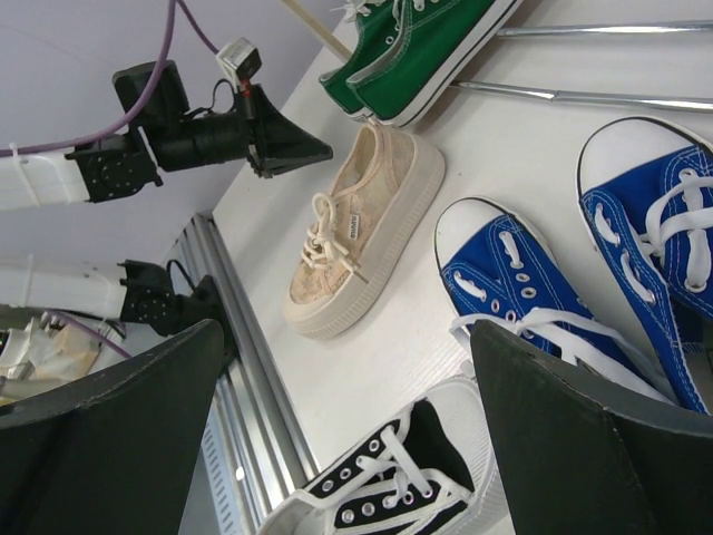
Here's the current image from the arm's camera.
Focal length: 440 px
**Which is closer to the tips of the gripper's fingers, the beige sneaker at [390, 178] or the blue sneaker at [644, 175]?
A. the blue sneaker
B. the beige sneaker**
A

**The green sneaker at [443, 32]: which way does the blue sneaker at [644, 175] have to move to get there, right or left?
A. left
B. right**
A

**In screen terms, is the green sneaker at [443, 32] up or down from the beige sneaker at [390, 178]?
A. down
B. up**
B

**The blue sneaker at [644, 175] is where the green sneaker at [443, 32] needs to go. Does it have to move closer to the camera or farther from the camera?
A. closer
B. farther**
A

